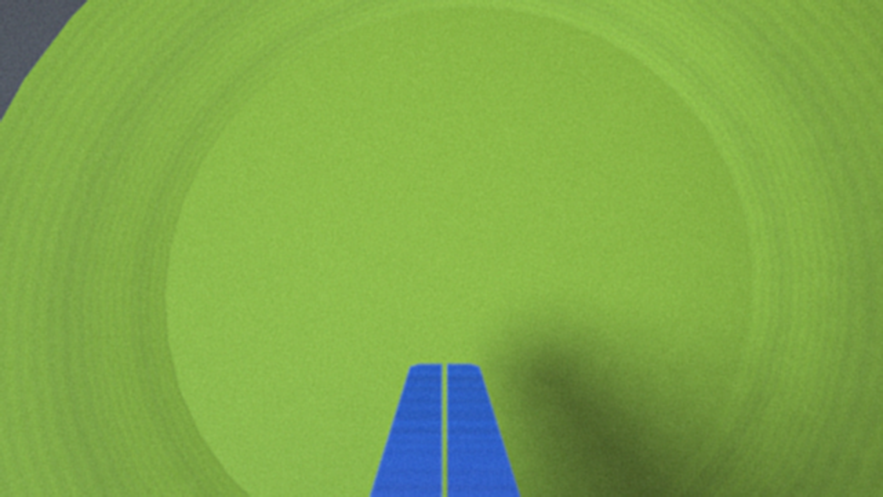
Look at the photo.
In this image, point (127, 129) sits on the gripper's left.
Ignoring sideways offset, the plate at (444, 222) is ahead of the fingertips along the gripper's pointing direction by 2 inches.
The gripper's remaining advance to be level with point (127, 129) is 3 inches.
